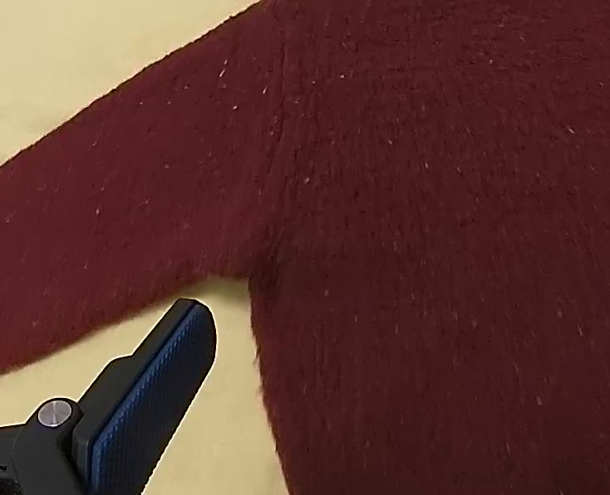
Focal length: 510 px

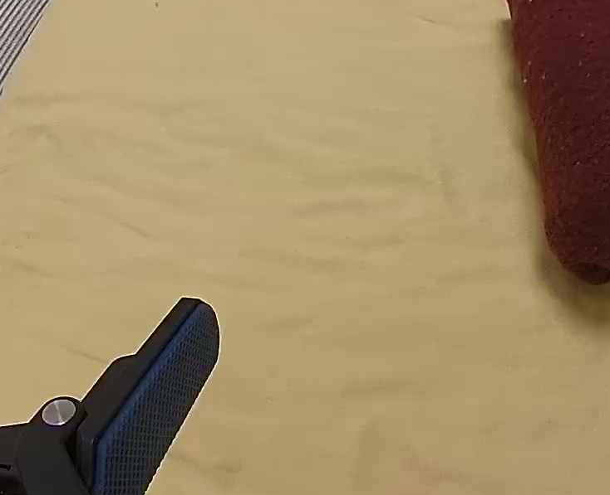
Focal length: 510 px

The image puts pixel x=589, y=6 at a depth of 25.2 centimetres.
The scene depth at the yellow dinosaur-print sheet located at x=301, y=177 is 36.3 centimetres.
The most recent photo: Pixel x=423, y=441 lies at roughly 26.7 centimetres from the camera.
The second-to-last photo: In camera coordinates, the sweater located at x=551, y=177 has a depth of 23.0 centimetres.
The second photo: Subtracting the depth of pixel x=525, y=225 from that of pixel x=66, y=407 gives -21.4 centimetres.
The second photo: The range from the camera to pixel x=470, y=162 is 32.8 centimetres.
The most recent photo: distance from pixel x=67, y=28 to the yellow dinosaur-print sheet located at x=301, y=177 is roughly 44.8 centimetres
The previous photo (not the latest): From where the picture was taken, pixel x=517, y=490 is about 20.1 centimetres away.
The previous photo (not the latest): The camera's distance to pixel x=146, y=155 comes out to 32.6 centimetres.
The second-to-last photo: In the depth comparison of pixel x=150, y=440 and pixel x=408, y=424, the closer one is pixel x=150, y=440.
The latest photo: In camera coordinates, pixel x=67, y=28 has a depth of 58.1 centimetres.
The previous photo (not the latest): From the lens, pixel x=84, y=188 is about 34.5 centimetres away.
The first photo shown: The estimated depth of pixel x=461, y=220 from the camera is 23.8 centimetres.
